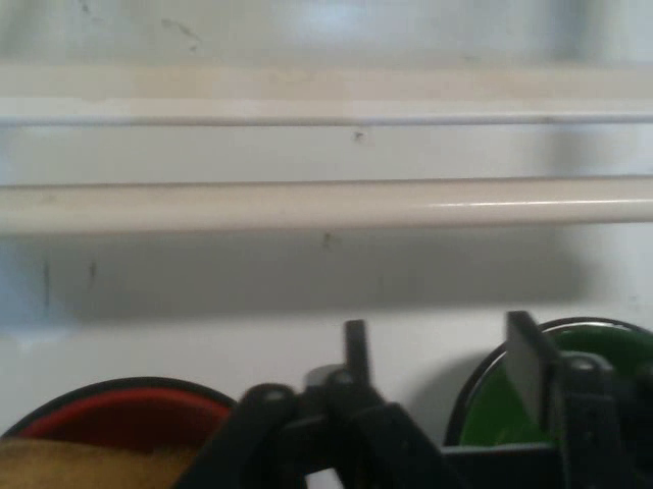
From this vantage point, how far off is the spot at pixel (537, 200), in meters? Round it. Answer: 0.22 m.
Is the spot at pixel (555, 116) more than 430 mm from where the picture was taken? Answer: No.
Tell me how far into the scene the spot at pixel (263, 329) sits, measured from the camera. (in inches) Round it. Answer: 13 in.
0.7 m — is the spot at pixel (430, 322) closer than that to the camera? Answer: Yes.
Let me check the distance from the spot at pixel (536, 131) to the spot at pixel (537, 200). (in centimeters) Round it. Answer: 19 cm.
